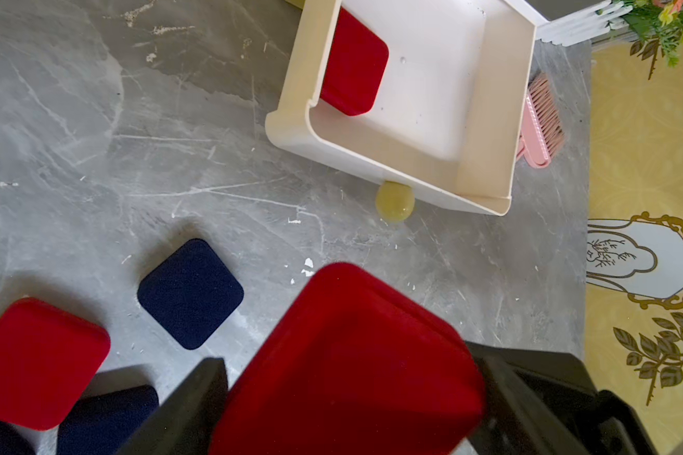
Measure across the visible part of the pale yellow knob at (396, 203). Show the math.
True span ~ 2.7 cm
Endpoints: (376, 198), (413, 207)
Span in pixels = sqrt((413 - 376)**2 + (207 - 198)**2) = 38 px
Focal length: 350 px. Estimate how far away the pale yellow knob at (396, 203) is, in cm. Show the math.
Distance = focal length * true span / span in pixels = 350 * 2.7 / 38 = 24.9 cm
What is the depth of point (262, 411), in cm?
7.5
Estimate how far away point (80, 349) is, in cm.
20.9
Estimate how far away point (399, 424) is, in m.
0.080
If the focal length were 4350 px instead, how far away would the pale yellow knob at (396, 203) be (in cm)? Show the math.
Distance = focal length * true span / span in pixels = 4350 * 2.7 / 38 = 309.1 cm
